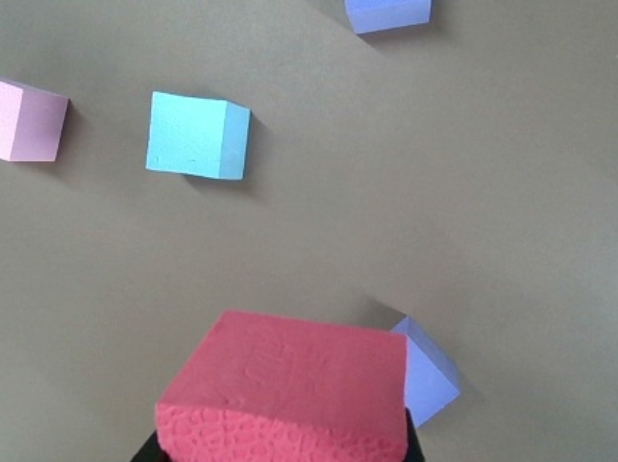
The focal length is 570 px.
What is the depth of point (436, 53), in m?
0.449
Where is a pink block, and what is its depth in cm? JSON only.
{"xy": [6, 119], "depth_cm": 44.8}
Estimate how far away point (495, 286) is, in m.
0.464
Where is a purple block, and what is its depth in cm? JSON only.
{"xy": [432, 378], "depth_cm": 42.0}
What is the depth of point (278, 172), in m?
0.480
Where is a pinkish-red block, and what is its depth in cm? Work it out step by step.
Pixel: (281, 419)
Edges: (161, 446), (403, 456)
Size in pixels = sqrt((403 - 161)^2 + (456 - 446)^2) = 242 px
Physical size ≈ 5.7 cm
Distance from the camera = focal length * physical size / size in pixels = 570 * 5.7 / 242 = 13.4 cm
